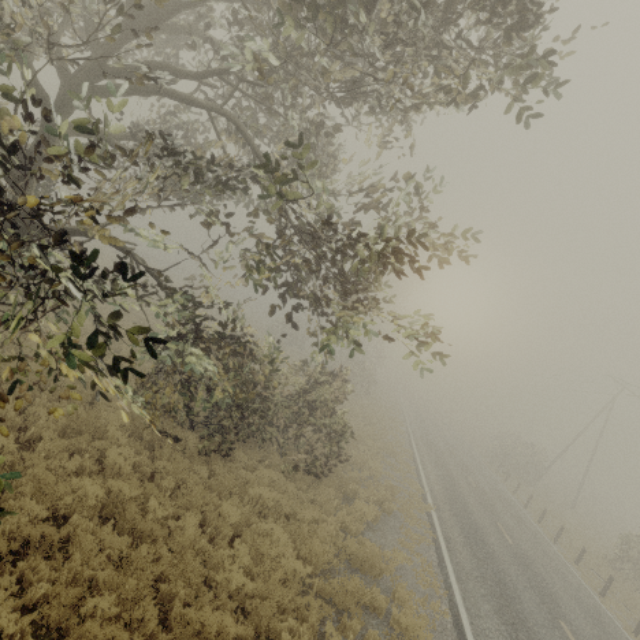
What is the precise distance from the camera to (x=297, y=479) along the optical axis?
1341cm

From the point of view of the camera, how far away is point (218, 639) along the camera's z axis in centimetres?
640

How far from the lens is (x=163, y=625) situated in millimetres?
6492

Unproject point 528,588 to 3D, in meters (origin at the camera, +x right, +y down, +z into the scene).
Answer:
(6.70, 8.72, 14.96)

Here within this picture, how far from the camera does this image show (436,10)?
5.89 meters

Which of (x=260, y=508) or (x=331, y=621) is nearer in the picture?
(x=331, y=621)

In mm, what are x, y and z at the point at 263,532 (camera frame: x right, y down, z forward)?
(-1283, 4650, 9660)

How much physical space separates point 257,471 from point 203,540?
380 cm

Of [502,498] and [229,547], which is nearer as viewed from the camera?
[229,547]

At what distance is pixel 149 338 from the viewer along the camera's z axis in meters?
4.13

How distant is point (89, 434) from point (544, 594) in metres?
15.3

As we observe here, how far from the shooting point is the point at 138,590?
21.2 ft

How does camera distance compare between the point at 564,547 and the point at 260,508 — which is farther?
the point at 564,547

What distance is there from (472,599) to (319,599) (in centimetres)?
562

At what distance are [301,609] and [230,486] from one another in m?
3.52

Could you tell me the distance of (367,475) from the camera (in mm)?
17303

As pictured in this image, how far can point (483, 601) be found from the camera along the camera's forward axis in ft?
40.6

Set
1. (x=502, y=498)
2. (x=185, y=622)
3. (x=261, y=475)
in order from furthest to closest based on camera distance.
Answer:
(x=502, y=498) > (x=261, y=475) > (x=185, y=622)

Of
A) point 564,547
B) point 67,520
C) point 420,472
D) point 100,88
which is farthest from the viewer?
point 564,547

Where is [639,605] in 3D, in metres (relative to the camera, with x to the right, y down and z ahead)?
(14.07, 12.64, 20.80)
